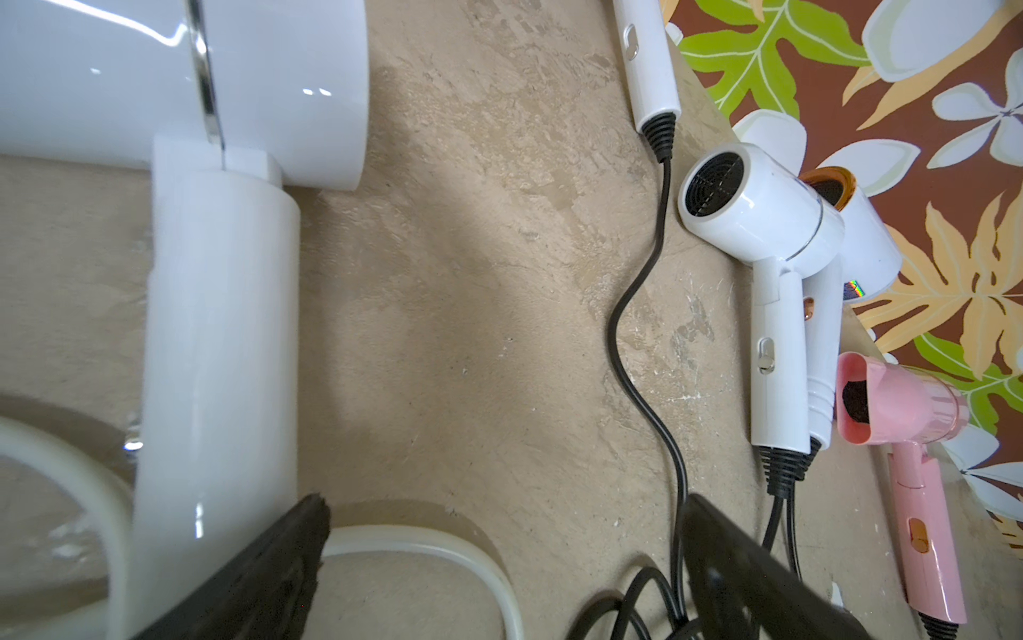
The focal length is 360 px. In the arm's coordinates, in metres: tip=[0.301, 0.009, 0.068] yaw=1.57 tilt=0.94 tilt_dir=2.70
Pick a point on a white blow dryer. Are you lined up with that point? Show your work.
White blow dryer: pixel (747, 205)
Going straight down, the gripper lands at: (433, 495)
Offset right in the image ≈ 0.189 m
Offset up in the image ≈ 0.162 m
Image right, in the arm's axes = (cos(yaw), sin(yaw)) = (cos(1.57), sin(1.57)) = (0.001, 1.000)
Image up, in the arm's axes = (-sin(yaw), cos(yaw)) = (-1.000, 0.001)
Move = offset right × image right + offset up × image up = 0.189 × (0.001, 1.000) + 0.162 × (-1.000, 0.001) = (-0.162, 0.189) m
New position = tip + move = (0.301, 0.009) + (-0.162, 0.189) = (0.139, 0.198) m
Length of the move = √((-0.162)² + 0.189²) = 0.249 m
Lined up (within 0.02 m)? 0.249 ≥ 0.02, so no
